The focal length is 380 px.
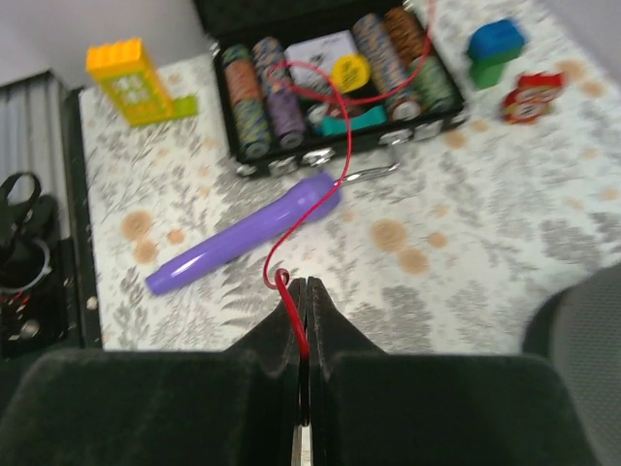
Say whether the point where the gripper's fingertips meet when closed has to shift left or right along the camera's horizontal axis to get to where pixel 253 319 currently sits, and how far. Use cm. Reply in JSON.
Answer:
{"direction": "left", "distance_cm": 6.0}

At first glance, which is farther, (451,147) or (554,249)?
(451,147)

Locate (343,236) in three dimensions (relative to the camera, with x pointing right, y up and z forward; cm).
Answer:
(3.8, 0.1, 43.9)

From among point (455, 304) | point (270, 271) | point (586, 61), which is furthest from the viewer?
point (586, 61)

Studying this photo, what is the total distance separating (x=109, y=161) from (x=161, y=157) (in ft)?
0.24

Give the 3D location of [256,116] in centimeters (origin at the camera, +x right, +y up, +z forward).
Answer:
(-6.6, 14.8, 46.3)

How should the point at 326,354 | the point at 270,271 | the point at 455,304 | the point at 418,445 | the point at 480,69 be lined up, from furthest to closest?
the point at 480,69
the point at 270,271
the point at 455,304
the point at 326,354
the point at 418,445

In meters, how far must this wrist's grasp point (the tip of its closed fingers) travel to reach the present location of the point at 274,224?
0.27

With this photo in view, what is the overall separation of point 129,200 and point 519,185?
1.572ft

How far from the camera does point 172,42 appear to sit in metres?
0.60

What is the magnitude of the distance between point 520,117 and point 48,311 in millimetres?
605

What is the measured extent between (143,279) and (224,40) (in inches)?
13.44

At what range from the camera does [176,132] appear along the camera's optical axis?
52.1 cm

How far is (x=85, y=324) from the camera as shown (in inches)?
16.87

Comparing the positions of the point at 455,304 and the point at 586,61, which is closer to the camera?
the point at 455,304

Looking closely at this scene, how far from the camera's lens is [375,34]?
19.85 inches

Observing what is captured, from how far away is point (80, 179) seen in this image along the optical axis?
0.51m

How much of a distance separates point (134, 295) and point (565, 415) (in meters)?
0.46

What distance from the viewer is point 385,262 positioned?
423 millimetres

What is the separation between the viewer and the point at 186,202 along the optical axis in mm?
474

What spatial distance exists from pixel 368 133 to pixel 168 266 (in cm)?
27.2

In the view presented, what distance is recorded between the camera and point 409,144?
0.48 m

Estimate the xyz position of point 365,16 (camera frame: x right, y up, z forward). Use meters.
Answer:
(0.076, 0.310, 0.530)

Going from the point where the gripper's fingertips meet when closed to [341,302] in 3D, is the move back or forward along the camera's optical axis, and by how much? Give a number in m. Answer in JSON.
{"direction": "forward", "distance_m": 0.259}

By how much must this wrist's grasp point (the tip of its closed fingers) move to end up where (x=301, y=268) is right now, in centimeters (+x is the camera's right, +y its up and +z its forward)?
(-0.9, -1.6, 27.8)

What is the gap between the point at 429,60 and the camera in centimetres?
47.7
